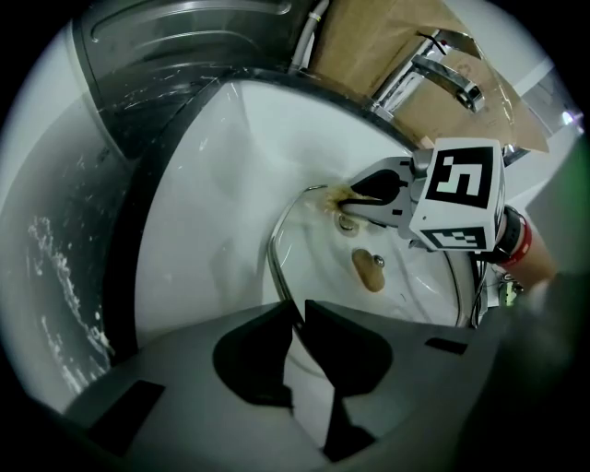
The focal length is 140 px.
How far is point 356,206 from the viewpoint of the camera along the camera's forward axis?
0.184 metres

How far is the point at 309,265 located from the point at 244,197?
0.111m

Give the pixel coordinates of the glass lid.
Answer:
[318,259]

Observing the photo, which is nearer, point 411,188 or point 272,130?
point 411,188

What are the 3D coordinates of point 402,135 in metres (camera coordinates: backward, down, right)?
(-0.156, -0.154, 0.165)

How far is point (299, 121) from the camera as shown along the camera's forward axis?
15.3 cm

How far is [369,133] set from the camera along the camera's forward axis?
0.546 feet

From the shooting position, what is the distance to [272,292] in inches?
5.06

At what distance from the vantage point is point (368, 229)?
0.893 feet

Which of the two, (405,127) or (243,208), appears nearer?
(243,208)

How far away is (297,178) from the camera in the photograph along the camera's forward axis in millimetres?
226

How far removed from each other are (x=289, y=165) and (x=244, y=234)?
0.489 feet

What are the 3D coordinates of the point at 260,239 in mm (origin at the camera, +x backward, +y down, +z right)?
(-140, 5, -36)

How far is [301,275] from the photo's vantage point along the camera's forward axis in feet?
0.526

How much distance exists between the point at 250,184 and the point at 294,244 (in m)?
0.089

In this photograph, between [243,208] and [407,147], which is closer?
[243,208]

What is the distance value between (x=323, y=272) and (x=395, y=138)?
235 mm

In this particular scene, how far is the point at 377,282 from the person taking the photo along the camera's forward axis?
7.42 inches
